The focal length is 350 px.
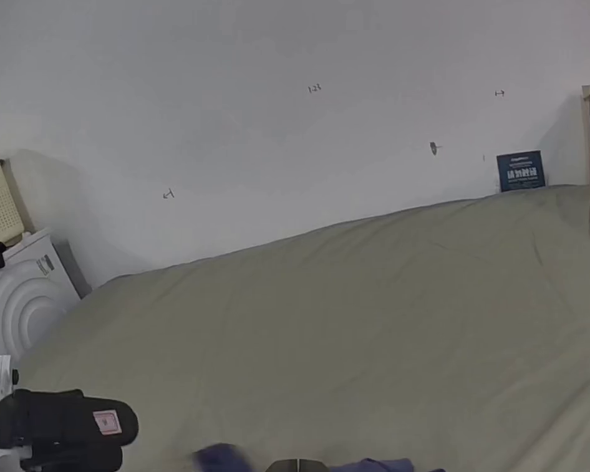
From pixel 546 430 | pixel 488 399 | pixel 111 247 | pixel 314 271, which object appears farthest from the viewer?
pixel 111 247

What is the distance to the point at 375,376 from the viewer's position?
0.450m

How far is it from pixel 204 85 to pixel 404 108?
26.82 inches

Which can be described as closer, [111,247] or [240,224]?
[240,224]

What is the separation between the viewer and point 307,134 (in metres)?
1.185

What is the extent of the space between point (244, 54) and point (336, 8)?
0.341m

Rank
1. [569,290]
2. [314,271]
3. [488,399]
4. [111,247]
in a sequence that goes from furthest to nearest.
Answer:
[111,247] → [314,271] → [569,290] → [488,399]

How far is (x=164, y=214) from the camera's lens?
4.450 ft

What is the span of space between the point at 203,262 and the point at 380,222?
61.0 cm

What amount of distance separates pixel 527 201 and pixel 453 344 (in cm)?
71.1

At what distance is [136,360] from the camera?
0.683 m

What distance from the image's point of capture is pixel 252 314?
72.5cm

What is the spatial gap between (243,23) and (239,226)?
736 mm

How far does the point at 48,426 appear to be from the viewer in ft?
0.577

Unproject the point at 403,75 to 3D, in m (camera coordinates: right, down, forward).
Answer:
(0.344, -0.542, 1.075)

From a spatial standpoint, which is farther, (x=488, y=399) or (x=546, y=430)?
(x=488, y=399)

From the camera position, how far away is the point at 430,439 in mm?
327

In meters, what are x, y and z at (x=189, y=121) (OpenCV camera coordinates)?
(-0.375, -0.427, 1.228)

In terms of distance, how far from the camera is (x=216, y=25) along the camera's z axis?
110.7 centimetres

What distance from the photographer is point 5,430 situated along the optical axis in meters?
0.160

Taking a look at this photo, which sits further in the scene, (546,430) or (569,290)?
(569,290)

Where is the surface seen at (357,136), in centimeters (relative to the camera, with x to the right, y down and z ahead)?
(20.3, -33.9, 116.2)

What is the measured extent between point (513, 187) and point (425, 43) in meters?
0.576
